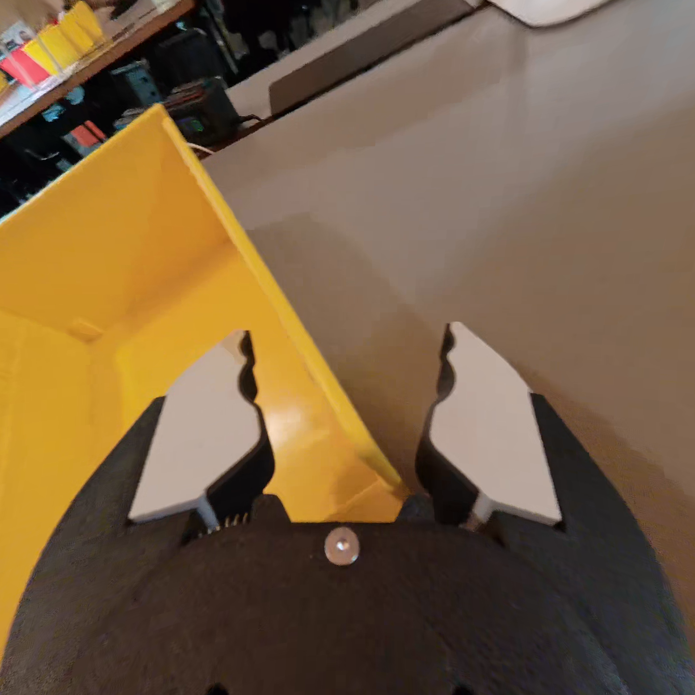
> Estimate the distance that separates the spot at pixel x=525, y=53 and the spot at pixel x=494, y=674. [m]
Around 0.402 m.
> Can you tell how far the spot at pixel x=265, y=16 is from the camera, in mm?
I'd say 1539 mm.
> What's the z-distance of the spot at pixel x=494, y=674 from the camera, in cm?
That's 3.8 cm.
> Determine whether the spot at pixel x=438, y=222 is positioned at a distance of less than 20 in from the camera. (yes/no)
yes
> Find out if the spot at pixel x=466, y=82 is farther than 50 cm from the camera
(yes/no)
no
